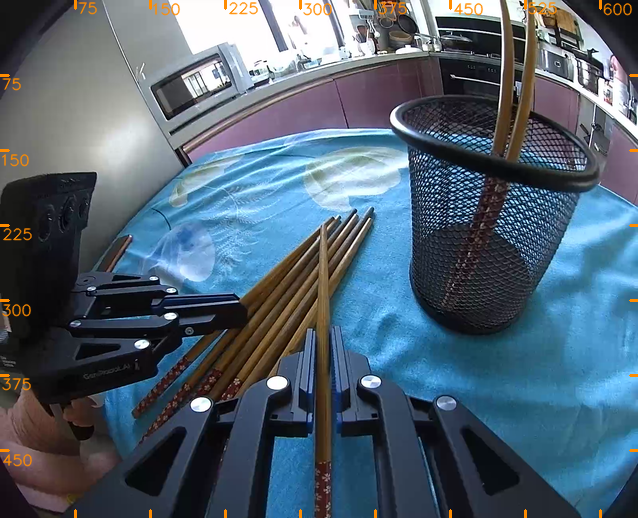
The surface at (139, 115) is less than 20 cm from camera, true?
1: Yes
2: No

2

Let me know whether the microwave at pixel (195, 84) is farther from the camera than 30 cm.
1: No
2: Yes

2

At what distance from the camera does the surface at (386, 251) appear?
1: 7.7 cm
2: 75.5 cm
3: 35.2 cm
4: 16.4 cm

4

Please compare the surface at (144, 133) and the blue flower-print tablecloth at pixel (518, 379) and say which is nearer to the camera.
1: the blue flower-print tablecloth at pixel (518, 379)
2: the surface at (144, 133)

1

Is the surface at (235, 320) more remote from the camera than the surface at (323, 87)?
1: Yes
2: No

2

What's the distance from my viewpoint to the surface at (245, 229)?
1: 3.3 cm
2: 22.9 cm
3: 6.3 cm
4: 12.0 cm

2

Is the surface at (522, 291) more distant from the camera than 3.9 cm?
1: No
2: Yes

2

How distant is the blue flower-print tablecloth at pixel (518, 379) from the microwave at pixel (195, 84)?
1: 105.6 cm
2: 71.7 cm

1

